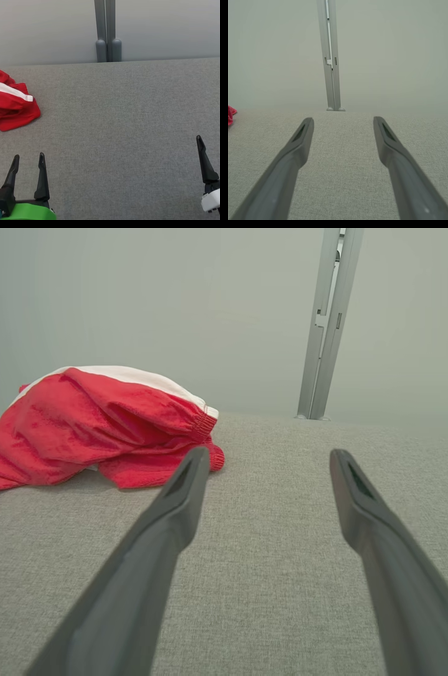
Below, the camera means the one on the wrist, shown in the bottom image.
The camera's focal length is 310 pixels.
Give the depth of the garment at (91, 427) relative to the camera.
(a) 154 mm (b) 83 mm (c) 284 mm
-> c
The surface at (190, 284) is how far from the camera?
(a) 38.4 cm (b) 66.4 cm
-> b
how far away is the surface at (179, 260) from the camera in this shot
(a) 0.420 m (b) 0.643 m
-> b
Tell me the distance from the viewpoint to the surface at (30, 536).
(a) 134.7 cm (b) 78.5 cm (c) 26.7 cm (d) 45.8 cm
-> c
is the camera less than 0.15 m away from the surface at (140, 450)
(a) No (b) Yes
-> a
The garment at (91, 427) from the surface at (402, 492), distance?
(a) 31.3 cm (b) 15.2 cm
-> a
